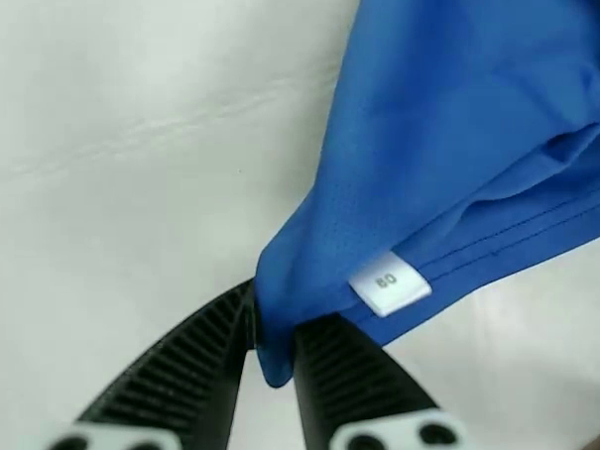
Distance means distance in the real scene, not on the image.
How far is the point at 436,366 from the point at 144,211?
19.7 cm

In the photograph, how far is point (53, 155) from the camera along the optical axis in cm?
29.2

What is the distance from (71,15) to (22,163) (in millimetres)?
103

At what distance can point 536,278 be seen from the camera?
0.227m

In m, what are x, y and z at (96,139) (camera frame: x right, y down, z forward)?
(-0.127, -0.054, 0.280)

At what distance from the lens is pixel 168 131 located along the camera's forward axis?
0.871ft

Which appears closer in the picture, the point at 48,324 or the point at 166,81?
the point at 166,81

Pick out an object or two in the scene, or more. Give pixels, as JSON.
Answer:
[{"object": "small white label", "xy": [388, 282]}]

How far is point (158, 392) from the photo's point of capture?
8.7 centimetres

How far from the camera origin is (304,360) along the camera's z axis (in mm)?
103

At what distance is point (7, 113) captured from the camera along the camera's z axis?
295 mm

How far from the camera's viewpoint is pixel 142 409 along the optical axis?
0.271ft

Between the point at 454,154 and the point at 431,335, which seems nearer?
the point at 454,154

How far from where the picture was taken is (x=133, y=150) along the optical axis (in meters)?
0.275

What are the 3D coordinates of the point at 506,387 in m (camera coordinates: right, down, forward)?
(0.110, 0.087, 0.242)

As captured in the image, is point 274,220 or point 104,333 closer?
point 274,220

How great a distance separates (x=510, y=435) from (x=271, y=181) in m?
0.192

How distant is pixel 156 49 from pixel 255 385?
0.211m
